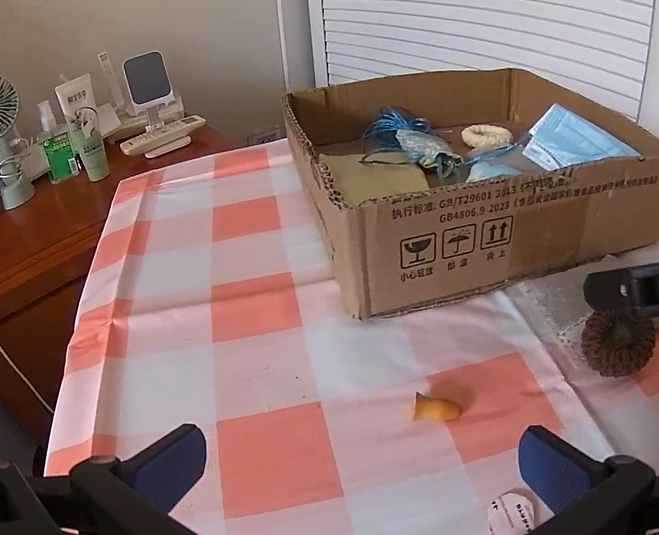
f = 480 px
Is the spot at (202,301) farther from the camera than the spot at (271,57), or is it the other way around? The spot at (271,57).
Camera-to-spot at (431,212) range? About 244mm.
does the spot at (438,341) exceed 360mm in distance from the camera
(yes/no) No.
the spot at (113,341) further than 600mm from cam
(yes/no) No.
